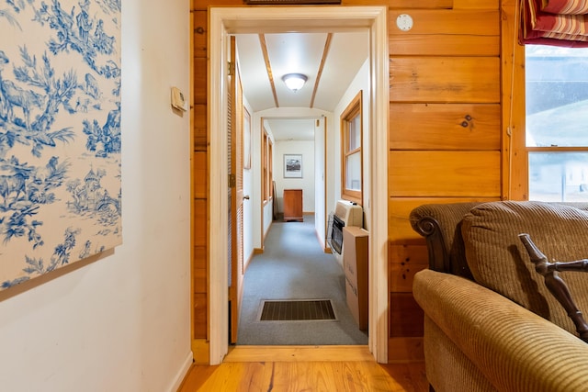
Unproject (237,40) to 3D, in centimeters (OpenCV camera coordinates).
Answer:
(-42, -116, 201)

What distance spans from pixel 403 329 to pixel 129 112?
1.64m

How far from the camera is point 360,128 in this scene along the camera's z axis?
2561 millimetres

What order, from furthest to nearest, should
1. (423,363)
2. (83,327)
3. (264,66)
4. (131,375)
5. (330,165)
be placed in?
(330,165)
(264,66)
(423,363)
(131,375)
(83,327)

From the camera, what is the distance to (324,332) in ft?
5.78

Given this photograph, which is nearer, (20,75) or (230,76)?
(20,75)

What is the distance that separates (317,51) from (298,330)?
83.2 inches

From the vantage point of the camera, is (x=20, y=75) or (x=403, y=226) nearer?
(x=20, y=75)

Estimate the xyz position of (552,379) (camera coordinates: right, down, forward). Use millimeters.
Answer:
(518, 368, 541)

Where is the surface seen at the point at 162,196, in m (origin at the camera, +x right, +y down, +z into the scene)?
(-0.56, 0.00, 1.15)

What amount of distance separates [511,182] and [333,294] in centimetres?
156

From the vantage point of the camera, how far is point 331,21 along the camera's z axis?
1.46m

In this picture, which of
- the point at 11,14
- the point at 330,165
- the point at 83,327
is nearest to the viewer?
the point at 11,14

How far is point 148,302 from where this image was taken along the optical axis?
1.03m

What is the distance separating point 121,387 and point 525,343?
45.3 inches

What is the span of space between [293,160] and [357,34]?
5862 mm

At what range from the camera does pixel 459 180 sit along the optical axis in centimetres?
148

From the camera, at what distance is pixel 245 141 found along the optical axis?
3186 mm

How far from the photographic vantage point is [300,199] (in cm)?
659

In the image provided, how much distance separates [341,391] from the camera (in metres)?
1.27

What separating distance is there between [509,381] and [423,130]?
1.17m

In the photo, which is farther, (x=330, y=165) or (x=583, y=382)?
(x=330, y=165)

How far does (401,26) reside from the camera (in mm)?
1464
